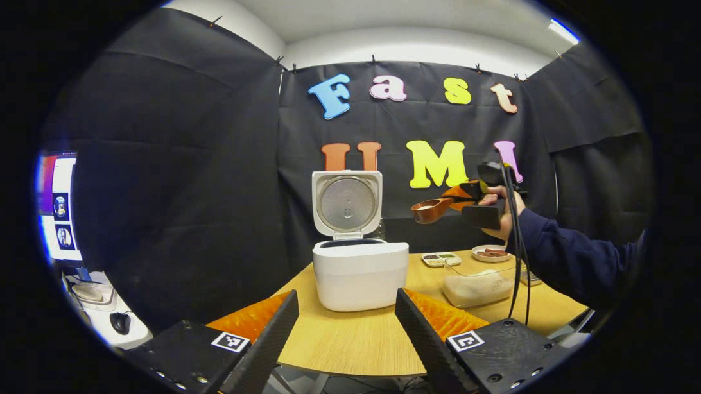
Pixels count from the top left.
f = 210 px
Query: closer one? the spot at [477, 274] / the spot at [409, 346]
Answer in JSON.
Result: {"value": "spot at [409, 346]"}
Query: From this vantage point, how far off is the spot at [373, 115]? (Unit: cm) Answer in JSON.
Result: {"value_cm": 109.7}
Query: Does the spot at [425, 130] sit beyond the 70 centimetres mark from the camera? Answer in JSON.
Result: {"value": true}
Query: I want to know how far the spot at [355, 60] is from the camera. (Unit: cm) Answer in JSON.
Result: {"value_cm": 113.1}
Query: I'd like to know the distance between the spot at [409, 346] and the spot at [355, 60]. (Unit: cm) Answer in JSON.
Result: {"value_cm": 164.4}
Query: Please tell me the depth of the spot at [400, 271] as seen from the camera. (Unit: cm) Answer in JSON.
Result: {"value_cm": 43.9}
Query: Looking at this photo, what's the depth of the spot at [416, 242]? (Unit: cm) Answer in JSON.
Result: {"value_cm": 102.5}
